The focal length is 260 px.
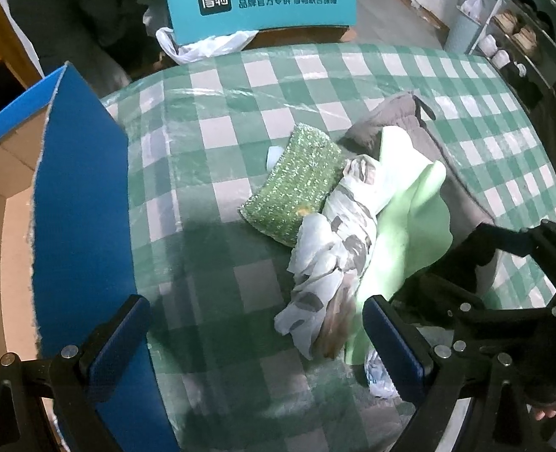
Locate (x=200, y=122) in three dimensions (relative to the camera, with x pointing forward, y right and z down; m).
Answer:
(0.217, -0.071, -0.096)

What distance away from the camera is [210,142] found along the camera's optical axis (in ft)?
0.70

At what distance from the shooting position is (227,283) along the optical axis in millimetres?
179

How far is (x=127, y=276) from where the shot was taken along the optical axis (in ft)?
0.55

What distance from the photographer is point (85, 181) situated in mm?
129

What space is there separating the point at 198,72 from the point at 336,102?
0.15 meters

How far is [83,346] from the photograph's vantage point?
61mm

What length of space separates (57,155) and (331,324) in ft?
0.59

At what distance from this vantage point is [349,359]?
0.561ft

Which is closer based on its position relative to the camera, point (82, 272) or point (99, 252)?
point (82, 272)

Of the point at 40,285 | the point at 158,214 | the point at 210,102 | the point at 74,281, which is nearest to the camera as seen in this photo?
the point at 40,285

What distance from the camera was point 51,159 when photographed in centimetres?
9.4

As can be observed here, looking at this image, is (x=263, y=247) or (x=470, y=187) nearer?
(x=263, y=247)

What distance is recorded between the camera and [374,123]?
0.634ft

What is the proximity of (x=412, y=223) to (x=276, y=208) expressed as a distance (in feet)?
0.32

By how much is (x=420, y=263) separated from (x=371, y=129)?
0.375 ft

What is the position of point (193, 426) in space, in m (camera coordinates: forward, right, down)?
(0.144, -0.060, 0.153)

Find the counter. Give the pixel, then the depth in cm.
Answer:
[341, 77], 25.4 cm
